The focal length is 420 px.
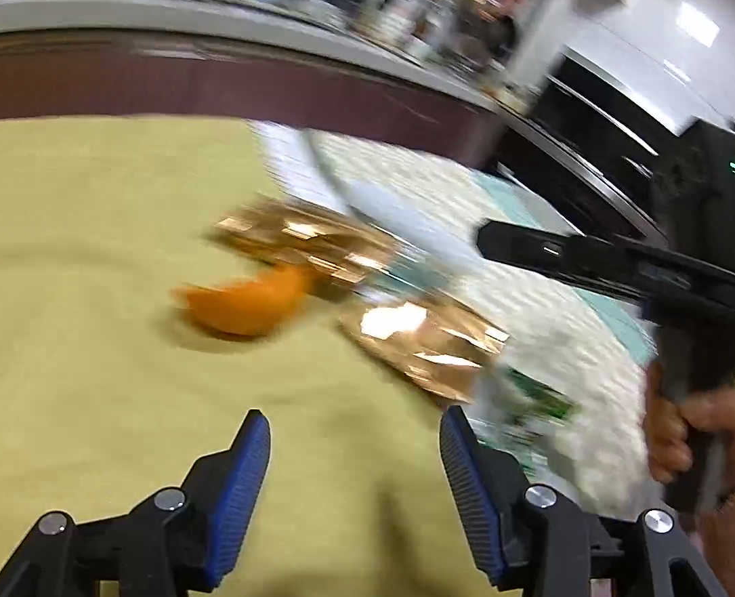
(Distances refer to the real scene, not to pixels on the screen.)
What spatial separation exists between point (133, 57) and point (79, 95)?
0.10m

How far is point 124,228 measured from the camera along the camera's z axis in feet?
0.68

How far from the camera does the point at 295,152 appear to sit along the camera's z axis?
37.9cm

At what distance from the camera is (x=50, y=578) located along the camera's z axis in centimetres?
4.5

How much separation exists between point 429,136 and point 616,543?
1.48 metres

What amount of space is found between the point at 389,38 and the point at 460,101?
0.44 metres

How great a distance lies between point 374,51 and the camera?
0.88 meters

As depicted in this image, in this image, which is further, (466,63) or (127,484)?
(466,63)

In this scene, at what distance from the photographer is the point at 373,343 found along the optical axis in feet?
0.75

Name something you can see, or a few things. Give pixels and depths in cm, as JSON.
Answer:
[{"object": "yellow cloth", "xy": [10, 295], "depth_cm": 13.9}]

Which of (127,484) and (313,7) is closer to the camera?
(127,484)

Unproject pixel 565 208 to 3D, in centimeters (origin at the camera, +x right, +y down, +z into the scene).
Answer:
(89.1, -41.0, 170.3)

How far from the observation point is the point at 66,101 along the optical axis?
42.4 cm

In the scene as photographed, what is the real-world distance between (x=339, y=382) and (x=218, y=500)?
12.6 cm

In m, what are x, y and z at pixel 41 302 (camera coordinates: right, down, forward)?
(-0.147, 0.000, 0.147)

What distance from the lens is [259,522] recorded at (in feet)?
0.43

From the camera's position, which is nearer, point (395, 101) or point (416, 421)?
point (416, 421)

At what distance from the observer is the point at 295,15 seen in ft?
3.69
